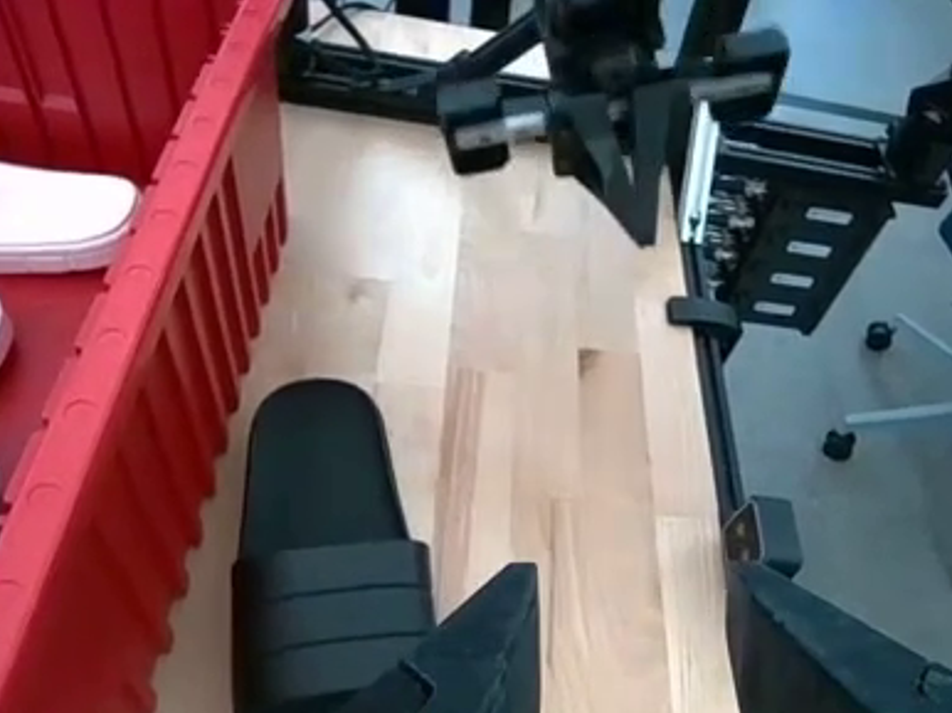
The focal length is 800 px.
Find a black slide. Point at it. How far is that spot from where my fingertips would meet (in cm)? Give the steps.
Where the fingertips would meet: pixel (635, 589), depth ≈ 11.0 cm
Black slide: pixel (334, 598), depth ≈ 38.4 cm
Forward = object depth - fingertip depth = 38.4 - 11.0 = 27.4 cm
Right of the fingertips ≈ -11.9 cm
Down from the fingertips ≈ 5.2 cm
Total distance = √(forward² + right² + down²) = √(27.4² + (-11.9)² + 5.2²) = 30.3 cm
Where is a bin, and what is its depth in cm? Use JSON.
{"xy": [114, 85], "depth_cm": 53.0}
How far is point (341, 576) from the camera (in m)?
0.39
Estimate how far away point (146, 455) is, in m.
0.33
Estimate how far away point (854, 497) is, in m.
1.67
